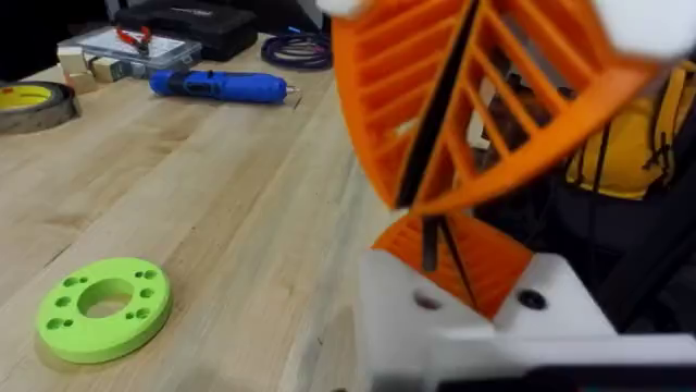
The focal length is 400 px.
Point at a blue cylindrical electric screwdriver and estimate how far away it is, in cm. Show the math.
Position in the image: (218, 84)
Endpoints: (149, 80), (289, 90)
Size in the image = √((289 - 149)² + (90 - 80)²) = 140 px
Actual size ≈ 21.0 cm
Depth = focal length × actual size / size in the image = 400 × 21.0 / 140 = 60.0 cm
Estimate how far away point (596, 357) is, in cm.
9.9
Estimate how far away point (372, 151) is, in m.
0.132
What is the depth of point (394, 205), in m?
0.129
